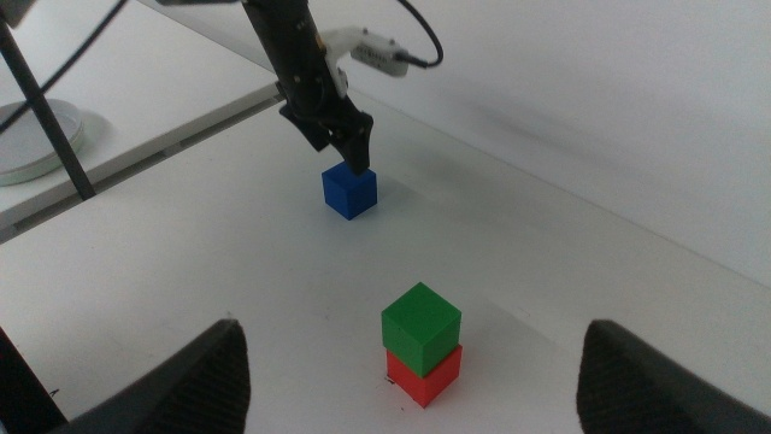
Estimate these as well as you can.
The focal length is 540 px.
Question: I want to know how far the green cube at 422,318 is from the camera.
Answer: 45.7 cm

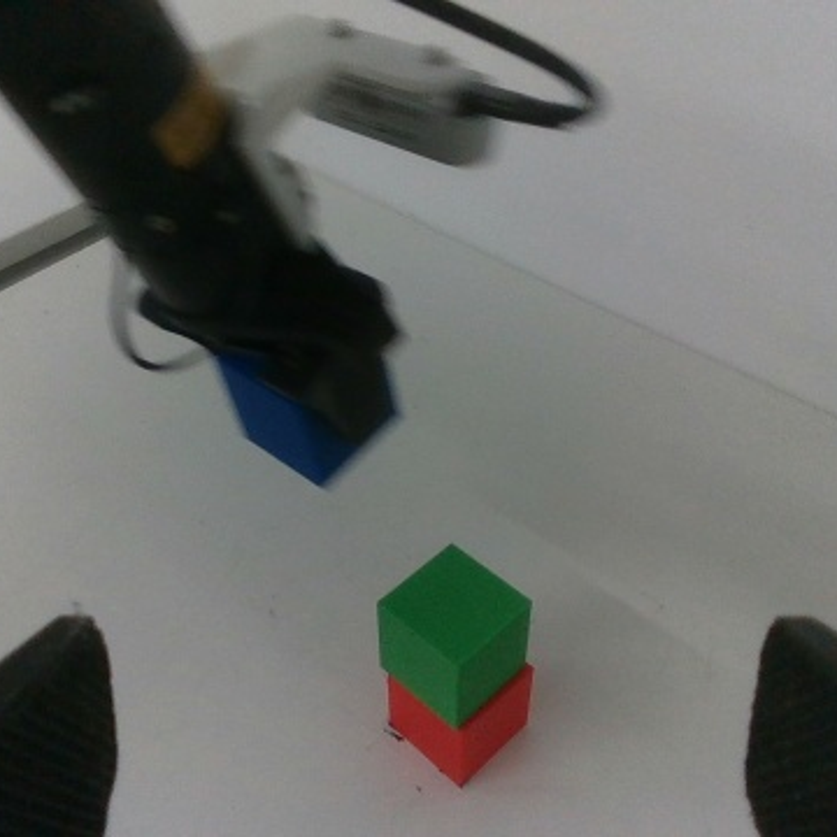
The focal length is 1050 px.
Question: I want to know how far the red cube at 461,747 is from the camera.
Answer: 48.4 cm

